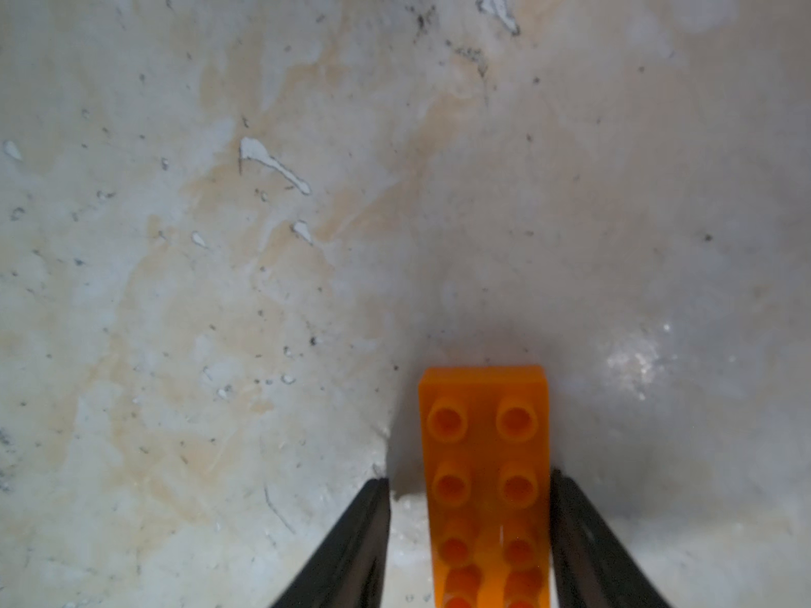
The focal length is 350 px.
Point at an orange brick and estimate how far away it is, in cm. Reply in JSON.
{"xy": [482, 408], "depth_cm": 8.0}
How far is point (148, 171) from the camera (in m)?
0.091
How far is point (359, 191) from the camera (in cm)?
8.6
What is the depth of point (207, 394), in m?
0.102
